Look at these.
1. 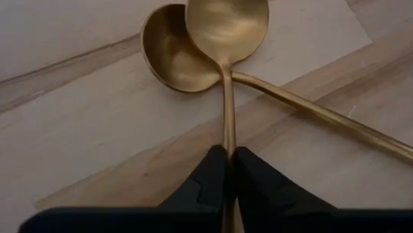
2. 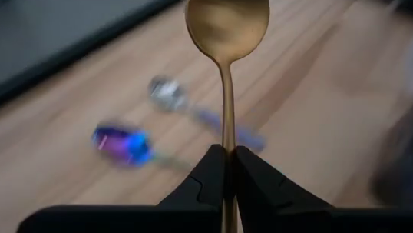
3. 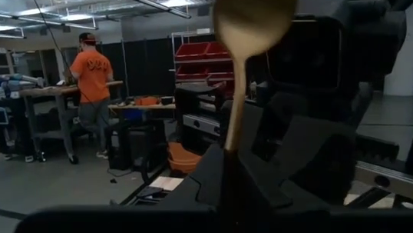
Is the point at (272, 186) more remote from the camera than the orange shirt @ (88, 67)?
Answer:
No
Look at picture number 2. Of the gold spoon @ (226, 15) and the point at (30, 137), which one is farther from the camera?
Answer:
The point at (30, 137)
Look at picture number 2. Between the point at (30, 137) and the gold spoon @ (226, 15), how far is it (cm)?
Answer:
30.3 centimeters
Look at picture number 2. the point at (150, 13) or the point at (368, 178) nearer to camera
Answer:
The point at (368, 178)
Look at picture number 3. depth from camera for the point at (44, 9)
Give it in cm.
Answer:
477.3 centimeters
